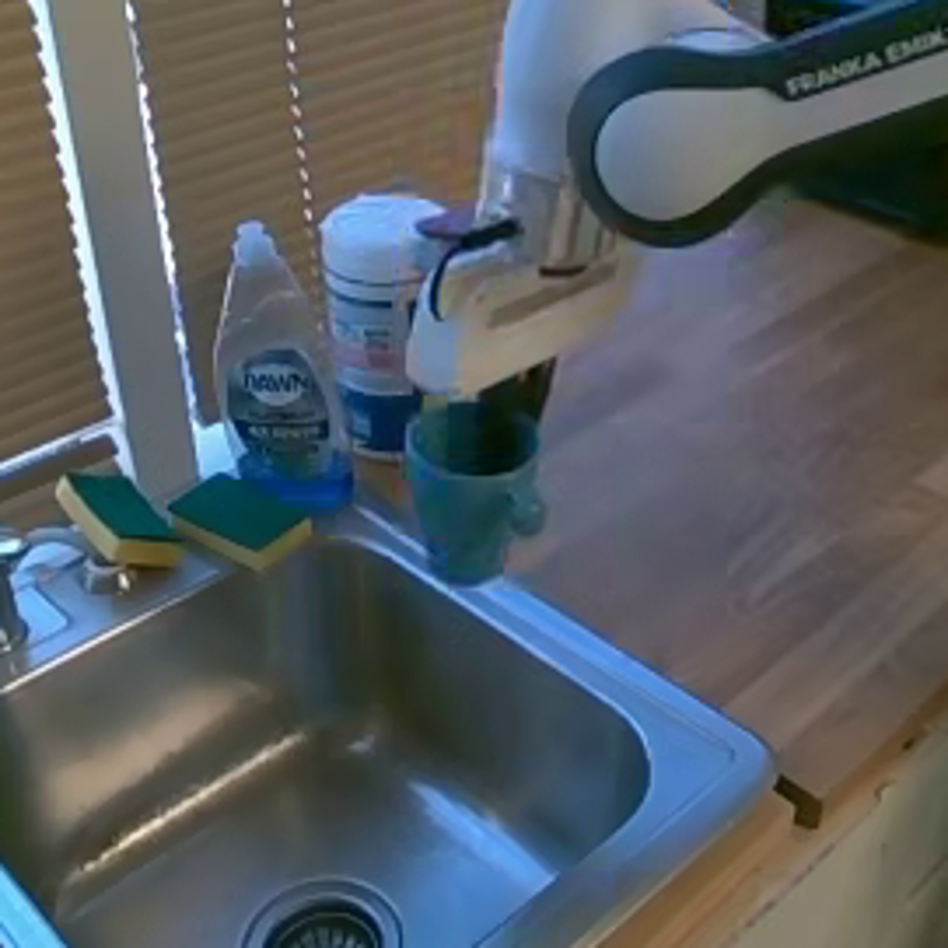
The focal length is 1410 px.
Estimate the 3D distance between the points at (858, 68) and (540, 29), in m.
0.20
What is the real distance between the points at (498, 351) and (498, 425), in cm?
8.9
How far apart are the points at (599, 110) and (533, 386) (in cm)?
24.8
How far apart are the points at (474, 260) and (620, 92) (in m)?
0.15
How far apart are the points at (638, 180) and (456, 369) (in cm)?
17.4
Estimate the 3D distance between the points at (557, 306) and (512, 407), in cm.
7.3
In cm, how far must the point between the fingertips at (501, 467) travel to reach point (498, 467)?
1.0
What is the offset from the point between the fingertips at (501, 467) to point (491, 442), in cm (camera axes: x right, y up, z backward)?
-0.7, 1.7, 1.6
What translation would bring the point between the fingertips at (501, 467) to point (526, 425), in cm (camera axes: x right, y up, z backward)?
1.6, 2.9, 2.1
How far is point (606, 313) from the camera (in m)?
0.93
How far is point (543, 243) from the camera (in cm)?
81.9
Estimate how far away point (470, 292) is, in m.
0.79
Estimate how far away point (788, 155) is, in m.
0.67
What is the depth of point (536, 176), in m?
0.81
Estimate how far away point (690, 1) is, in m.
0.77
